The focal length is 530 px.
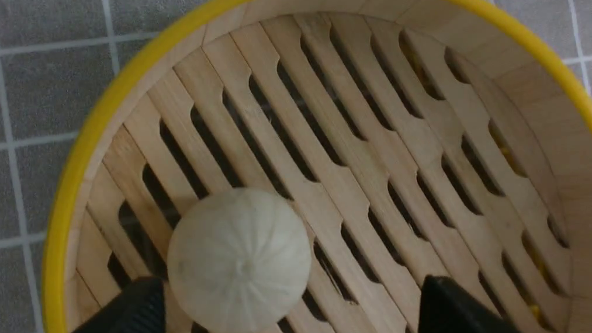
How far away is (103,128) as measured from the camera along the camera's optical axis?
17.1 cm

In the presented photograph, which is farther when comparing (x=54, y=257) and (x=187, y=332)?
(x=187, y=332)

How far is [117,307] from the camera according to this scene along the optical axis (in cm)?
9.6

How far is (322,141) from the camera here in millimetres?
226

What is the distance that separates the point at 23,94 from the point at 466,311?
0.652 feet

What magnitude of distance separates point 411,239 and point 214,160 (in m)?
0.089

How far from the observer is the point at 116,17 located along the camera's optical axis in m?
0.234

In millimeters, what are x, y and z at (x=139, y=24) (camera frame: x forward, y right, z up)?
(236, -70, 64)

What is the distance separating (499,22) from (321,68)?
0.074 meters

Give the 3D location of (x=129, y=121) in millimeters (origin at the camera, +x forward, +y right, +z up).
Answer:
(198, -63, 17)

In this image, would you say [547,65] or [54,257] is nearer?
[54,257]

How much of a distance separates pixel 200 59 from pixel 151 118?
31 millimetres

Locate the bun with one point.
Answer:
(239,260)

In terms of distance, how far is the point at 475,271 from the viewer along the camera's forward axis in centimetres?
22.8

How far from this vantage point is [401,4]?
0.223 meters

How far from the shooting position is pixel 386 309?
0.218m

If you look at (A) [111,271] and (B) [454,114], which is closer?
(A) [111,271]

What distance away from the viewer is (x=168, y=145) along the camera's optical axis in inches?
8.38
